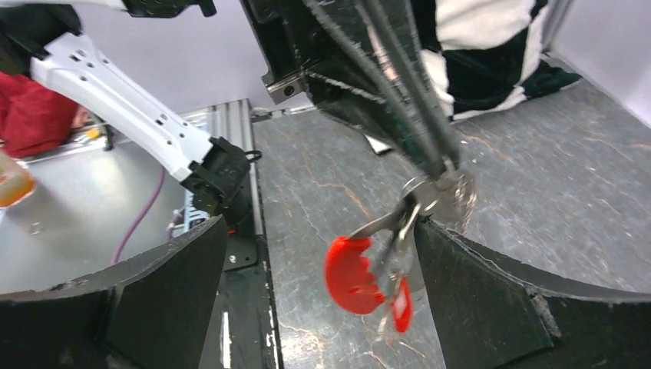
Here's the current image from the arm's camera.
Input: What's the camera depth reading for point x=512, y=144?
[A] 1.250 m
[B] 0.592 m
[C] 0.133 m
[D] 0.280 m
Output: [B]
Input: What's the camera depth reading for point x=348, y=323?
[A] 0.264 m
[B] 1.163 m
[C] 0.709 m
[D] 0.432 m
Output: [D]
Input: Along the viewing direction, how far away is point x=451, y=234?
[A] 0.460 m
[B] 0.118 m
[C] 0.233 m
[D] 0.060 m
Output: [B]
